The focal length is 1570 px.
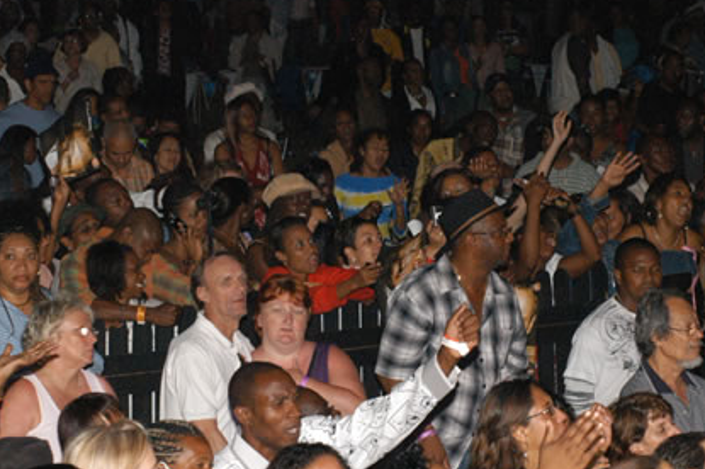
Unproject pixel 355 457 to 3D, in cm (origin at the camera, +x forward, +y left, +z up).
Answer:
(553, -1, -78)

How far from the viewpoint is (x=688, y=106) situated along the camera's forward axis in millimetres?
13055

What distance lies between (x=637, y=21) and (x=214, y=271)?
45.2 feet

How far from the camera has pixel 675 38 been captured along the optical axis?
57.6 ft

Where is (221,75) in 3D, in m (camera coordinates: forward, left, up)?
(16.23, 1.35, 1.64)

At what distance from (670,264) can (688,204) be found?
0.45 metres

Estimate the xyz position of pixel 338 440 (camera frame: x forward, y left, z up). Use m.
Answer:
(5.61, 0.05, -0.74)

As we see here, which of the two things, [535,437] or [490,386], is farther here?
[490,386]

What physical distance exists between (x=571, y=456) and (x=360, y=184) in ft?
21.2

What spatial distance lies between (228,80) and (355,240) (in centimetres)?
797

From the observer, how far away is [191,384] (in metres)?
6.51

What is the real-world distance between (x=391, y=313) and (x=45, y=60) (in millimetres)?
6728

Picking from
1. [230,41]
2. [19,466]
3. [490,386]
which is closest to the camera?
[19,466]

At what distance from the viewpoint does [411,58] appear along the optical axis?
15.6 metres

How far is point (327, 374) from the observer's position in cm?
677

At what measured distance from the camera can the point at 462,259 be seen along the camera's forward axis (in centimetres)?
660

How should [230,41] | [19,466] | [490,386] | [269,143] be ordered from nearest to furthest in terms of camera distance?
[19,466] → [490,386] → [269,143] → [230,41]

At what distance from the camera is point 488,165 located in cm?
993

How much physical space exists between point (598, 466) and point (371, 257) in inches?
116

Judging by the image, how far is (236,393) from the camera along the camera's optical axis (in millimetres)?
5696

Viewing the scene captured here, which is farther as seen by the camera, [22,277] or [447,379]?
[22,277]

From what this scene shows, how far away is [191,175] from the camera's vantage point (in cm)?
1115

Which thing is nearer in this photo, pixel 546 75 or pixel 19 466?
pixel 19 466
